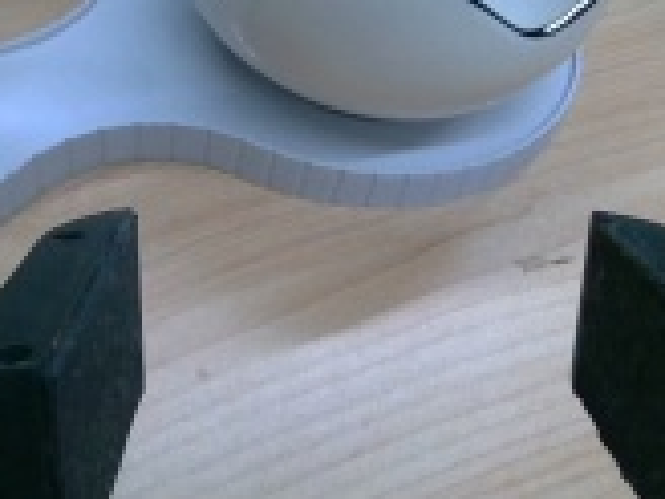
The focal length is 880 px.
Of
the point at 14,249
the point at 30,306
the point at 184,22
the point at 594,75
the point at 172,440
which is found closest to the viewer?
the point at 30,306

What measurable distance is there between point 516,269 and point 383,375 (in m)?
0.059

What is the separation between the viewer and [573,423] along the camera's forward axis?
0.240 metres

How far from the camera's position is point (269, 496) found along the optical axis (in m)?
0.210

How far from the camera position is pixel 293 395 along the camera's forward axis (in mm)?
227

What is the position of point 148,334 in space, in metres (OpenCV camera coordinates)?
(-0.048, 0.022, 0.228)

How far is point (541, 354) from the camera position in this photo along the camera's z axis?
0.822 feet

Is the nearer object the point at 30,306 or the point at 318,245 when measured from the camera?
the point at 30,306

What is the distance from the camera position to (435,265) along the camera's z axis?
26.1 cm

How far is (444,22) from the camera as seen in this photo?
0.209 m

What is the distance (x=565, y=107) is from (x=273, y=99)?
0.322 ft

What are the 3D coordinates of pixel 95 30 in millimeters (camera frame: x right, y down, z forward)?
(-75, -69, 272)

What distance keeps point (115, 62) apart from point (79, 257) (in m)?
0.191

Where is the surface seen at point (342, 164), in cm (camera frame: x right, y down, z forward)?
(0.2, -2.5, 25.8)

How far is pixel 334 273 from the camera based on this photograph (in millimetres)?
252

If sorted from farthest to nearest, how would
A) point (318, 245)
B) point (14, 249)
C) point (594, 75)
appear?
1. point (594, 75)
2. point (318, 245)
3. point (14, 249)

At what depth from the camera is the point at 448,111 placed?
0.795 feet

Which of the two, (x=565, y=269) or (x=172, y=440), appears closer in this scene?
(x=172, y=440)

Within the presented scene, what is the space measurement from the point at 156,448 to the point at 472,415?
83 millimetres

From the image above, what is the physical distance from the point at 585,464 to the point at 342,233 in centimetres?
9.1

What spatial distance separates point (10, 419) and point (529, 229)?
0.226 meters

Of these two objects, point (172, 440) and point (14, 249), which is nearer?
point (172, 440)

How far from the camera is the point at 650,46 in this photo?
350 millimetres
